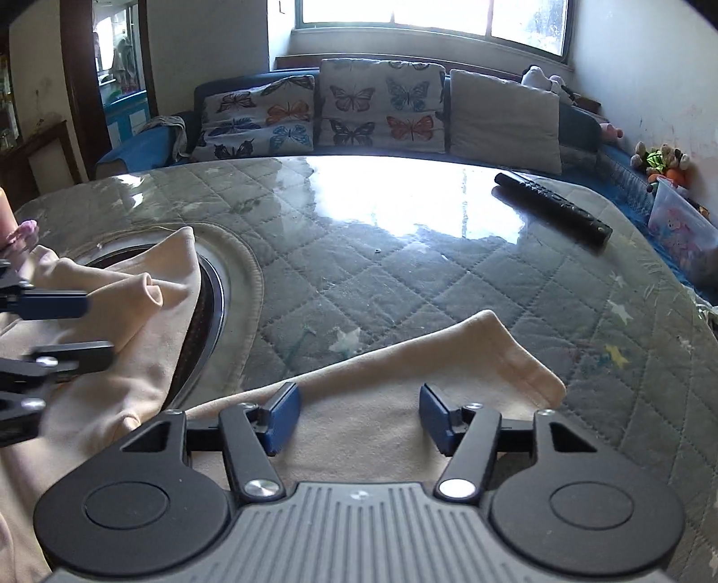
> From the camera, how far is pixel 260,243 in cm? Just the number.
27.9
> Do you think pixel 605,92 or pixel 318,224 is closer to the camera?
pixel 318,224
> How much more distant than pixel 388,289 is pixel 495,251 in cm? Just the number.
3.9
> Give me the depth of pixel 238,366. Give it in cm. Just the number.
18.8
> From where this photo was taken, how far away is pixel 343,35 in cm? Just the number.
174.5
